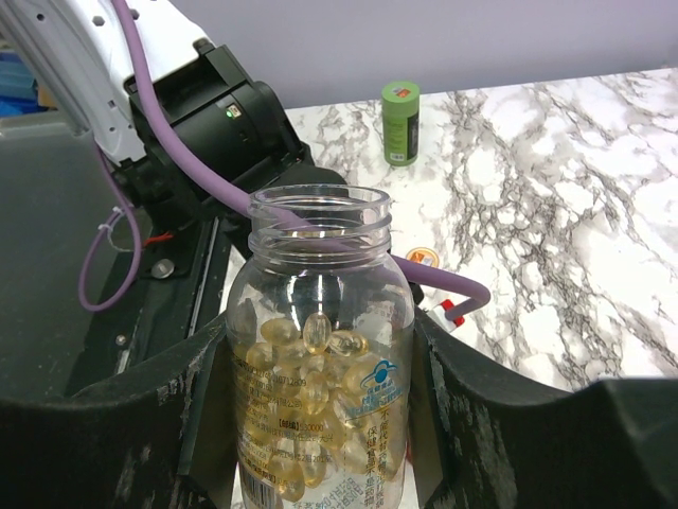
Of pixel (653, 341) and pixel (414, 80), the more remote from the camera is pixel (414, 80).
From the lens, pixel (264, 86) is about 26 centimeters away.
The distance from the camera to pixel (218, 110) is 23 centimeters.
